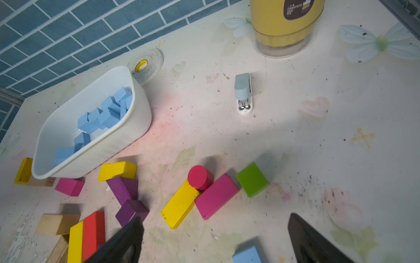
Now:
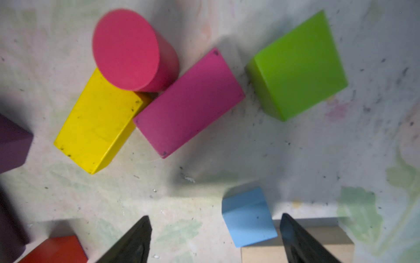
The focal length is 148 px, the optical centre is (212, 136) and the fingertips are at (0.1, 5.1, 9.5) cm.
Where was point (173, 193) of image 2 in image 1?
[207, 247]
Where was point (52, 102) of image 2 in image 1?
[162, 195]
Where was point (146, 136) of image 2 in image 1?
[198, 208]
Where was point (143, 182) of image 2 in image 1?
[191, 239]
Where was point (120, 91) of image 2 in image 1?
[192, 188]
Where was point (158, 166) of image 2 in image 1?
[200, 229]
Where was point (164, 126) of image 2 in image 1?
[205, 203]
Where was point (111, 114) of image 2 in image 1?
[186, 198]
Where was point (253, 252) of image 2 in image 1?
out of view
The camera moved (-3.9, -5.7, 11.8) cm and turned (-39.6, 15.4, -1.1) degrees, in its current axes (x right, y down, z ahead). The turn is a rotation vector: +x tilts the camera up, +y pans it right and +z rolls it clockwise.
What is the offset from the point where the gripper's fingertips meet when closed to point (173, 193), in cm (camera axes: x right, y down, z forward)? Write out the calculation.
In image 1: (207, 247)
Lens distortion: small, but non-square pixels can throw off triangulation
Depth ≈ 11.1 cm
Right of the camera ≈ -2.9 cm
Down from the camera ≈ 4.0 cm
From the fingertips = (right, down, depth) - fingertips = (-2.9, 4.0, 11.1) - (0.1, 5.1, 9.5) = (-3.0, -1.1, 1.6) cm
If I closed now, would that point be between the fingertips? no
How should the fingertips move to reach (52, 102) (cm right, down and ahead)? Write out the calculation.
In image 1: (162, 195)
Lens distortion: small
Corrected for the turn = (162, 195) rotated by (39.6, -15.4, 1.1) degrees = (112, 87)
Disparity in x = 112 - 52 = 60 px
Pixels from centre = 112 - 212 = -100 px
Depth = (focal length × move right - pixels from centre × move ahead) / disparity = (148 × (-3.9) - (-100) × 11.8) / 60 = (-577.2 - (-1180)) / 60 = 602.8 / 60 = 10.0 cm
Right of the camera = (x - centre x) × depth / focal length = (52 - 212) × 10.0 / 148 = -10.8 cm
Down from the camera = (y - centre y) × depth / focal length = (102 - 136) × 10.0 / 148 = -2.3 cm
From the fingertips = (right, down, depth) - fingertips = (-10.8, -2.3, 10.0) - (0.1, 5.1, 9.5) = (-10.9, -7.4, 0.5) cm
If I closed now, would that point be between the fingertips? no
